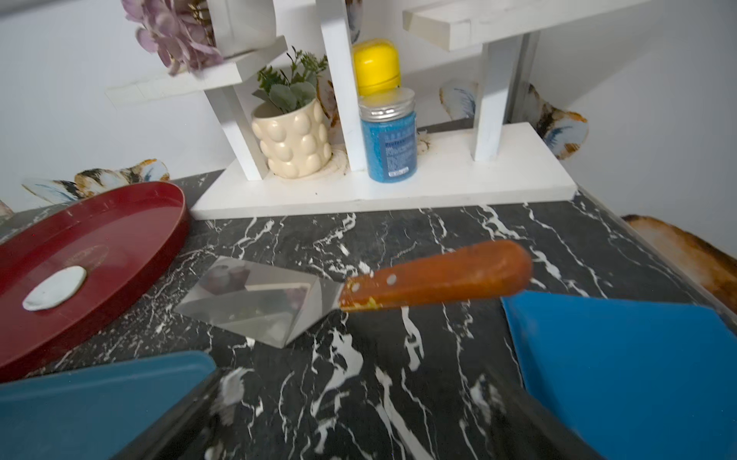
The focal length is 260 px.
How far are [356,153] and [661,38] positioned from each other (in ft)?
0.968

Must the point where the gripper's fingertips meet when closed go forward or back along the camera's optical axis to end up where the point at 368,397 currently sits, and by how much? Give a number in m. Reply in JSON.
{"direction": "forward", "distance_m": 0.082}

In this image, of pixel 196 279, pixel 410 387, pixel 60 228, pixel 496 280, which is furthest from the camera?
pixel 60 228

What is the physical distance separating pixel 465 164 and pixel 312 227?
0.674 ft

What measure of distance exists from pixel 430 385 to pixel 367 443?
0.052m

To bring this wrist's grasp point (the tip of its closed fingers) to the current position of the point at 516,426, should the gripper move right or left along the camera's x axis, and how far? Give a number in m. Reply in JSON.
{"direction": "right", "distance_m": 0.046}

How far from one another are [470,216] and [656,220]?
182 millimetres

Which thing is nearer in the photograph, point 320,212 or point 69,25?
point 320,212

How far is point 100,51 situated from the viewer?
39.4 centimetres

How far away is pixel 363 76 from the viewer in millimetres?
304

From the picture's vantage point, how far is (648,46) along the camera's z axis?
0.234 metres

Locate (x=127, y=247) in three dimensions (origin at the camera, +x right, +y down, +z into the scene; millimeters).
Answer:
(-320, 19, 359)

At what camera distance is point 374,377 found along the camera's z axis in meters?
0.185

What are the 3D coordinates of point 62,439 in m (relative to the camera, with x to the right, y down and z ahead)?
(-0.219, 0.143, 0.191)

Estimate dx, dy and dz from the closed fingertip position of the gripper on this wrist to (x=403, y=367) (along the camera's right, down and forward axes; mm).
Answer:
(32, 40, 91)

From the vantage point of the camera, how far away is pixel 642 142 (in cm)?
25.9

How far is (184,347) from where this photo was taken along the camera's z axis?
23.2 centimetres

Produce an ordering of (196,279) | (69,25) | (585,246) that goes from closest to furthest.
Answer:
(585,246)
(196,279)
(69,25)

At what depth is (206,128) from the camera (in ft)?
1.540

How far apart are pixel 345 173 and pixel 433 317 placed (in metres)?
0.219

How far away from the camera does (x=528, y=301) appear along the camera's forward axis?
18.6cm

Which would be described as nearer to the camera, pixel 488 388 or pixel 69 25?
pixel 488 388

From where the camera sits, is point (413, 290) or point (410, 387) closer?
point (413, 290)

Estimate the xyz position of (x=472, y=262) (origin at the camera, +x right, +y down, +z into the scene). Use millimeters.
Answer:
(56, 14, 126)

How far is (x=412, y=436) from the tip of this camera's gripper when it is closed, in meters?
0.096

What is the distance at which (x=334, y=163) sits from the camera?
1.259ft
